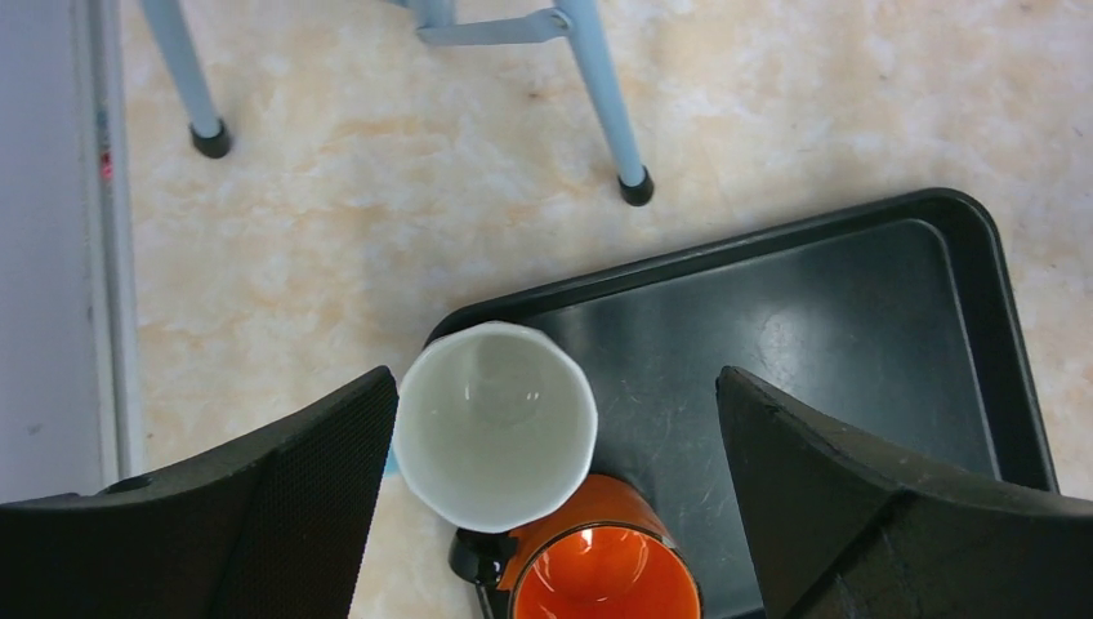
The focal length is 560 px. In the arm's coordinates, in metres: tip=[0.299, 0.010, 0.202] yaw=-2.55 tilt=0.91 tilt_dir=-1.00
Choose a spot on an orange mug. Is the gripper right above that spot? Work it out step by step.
Orange mug: at (599, 579)
Where the gripper would land: (550, 365)
Gap right in the image ≈ 0.033 m
Gap up in the image ≈ -0.133 m
Image right, in the arm's axes = (cos(yaw), sin(yaw)) = (cos(-2.55), sin(-2.55)) = (-0.830, -0.558)
Image up, in the arm's axes = (-sin(yaw), cos(yaw)) = (0.558, -0.830)
Move = gap right × image right + gap up × image up = 0.033 × (-0.830, -0.558) + (-0.133) × (0.558, -0.830) = (-0.102, 0.092) m
Goal = tip + move = (0.299, 0.010) + (-0.102, 0.092) = (0.197, 0.102) m
Distance to move = √((-0.102)² + 0.092²) = 0.137 m
Lined up (within 0.02 m)? 0.137 ≥ 0.02, so no
